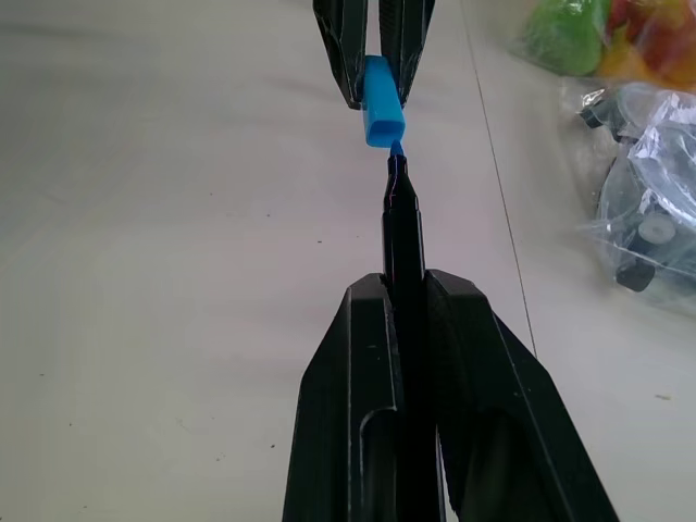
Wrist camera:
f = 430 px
Input: How far does the spot at (357,62) lie from the point of view of this shot (meters)? Just the number.
Output: 0.128
Input: Tell me the distance from the viewpoint to the spot at (657,261). Give it in meters. Just the number.
Output: 0.326
Input: Please tell me the depth of the spot at (639,23) as seen from the camera. Give it in meters. Just the number.
Output: 0.398
